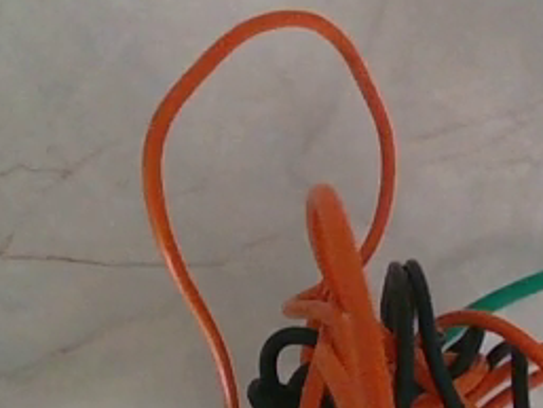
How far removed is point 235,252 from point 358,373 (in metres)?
0.06

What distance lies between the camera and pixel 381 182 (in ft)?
0.42

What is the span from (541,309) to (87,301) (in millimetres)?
75

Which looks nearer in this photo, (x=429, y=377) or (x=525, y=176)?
(x=429, y=377)

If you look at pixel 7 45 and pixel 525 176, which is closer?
pixel 7 45

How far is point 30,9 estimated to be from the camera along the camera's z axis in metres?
0.11

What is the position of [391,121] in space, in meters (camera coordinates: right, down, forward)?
(0.019, -0.013, 0.127)

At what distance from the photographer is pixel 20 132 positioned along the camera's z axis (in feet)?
0.38

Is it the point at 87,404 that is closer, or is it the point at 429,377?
the point at 429,377

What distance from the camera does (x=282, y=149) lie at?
0.406ft

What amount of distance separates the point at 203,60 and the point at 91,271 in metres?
0.03

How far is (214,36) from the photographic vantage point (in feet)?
0.39

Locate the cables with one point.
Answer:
[396, 383]

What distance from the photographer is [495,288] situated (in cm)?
13.7

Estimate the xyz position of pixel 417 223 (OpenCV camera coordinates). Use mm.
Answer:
(23, 3, 131)

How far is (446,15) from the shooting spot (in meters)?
0.13

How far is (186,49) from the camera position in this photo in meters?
0.12

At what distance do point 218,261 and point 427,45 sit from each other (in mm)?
46
